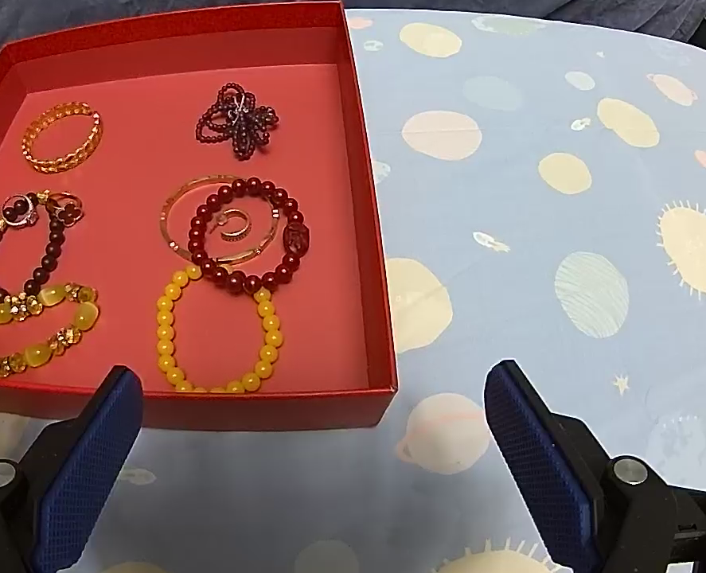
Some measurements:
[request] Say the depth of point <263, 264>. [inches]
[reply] 9.0 in
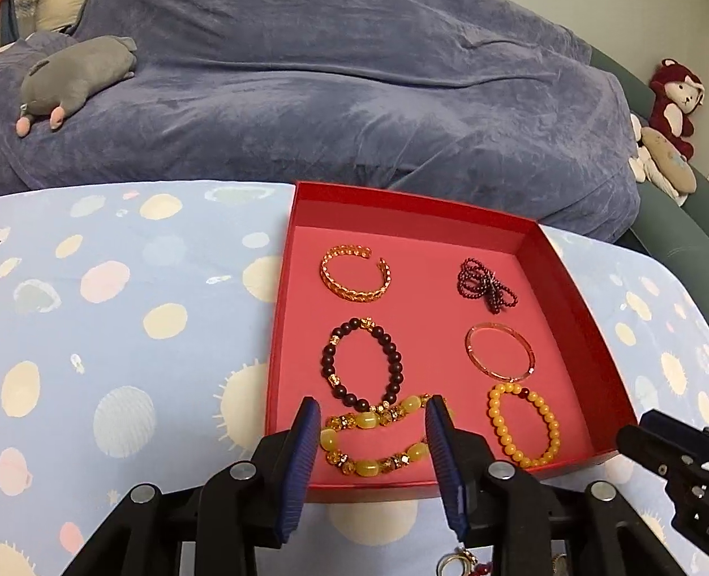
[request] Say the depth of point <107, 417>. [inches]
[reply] 6.5 in
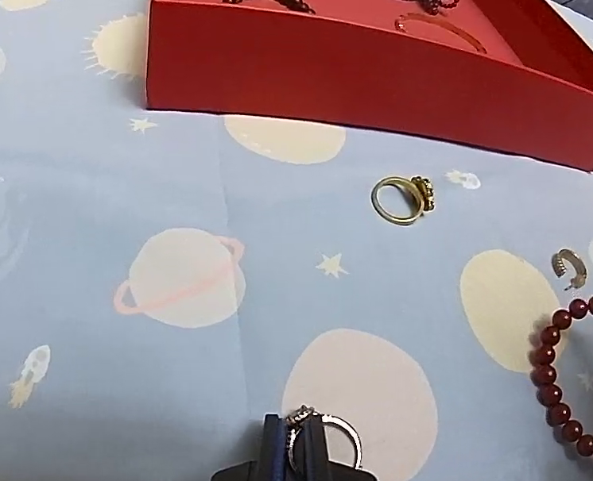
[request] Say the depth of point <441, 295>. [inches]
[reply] 6.5 in
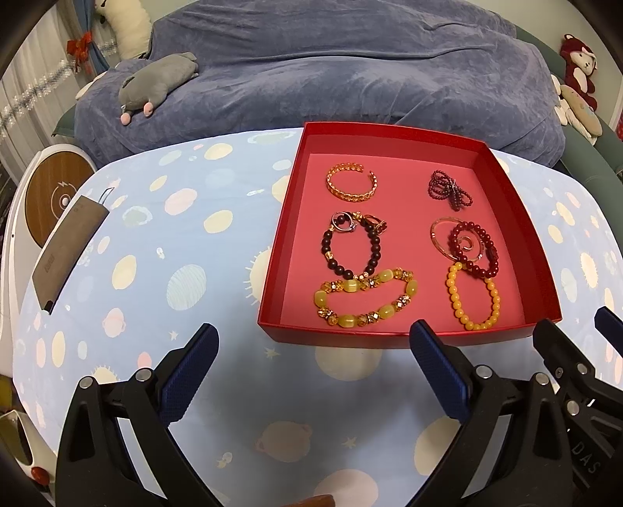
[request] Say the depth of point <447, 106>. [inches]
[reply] 23.1 in
